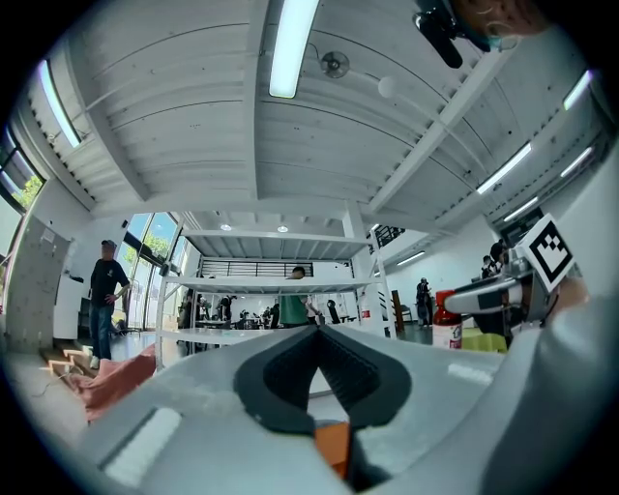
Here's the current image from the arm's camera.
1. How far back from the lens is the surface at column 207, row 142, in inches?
Its depth is about 45 inches.
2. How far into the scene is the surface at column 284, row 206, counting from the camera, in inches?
Around 76 inches.
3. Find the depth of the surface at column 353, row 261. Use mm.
1878 millimetres from the camera.
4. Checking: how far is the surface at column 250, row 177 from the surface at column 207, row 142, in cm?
63 centimetres or so.
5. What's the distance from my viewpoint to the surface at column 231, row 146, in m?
Roughly 1.26 metres from the viewpoint.
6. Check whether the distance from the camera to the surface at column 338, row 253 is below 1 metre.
No.
